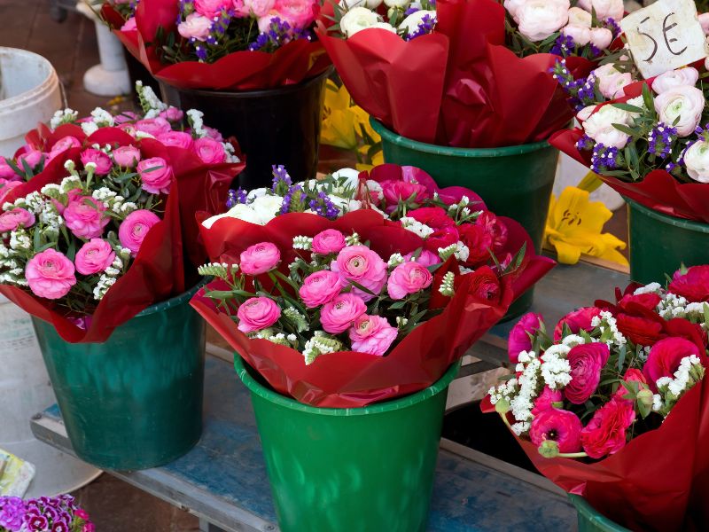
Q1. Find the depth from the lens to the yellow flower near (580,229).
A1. About 2.00 metres from the camera.

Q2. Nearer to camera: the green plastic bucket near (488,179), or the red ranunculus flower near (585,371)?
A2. The red ranunculus flower is closer to the camera.

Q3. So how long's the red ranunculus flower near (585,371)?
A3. I make the red ranunculus flower near (585,371) about 0.06 metres.

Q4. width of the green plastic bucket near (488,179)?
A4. It measures about 0.24 metres.

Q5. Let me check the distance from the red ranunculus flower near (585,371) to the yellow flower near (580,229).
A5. It's about 0.75 metres.

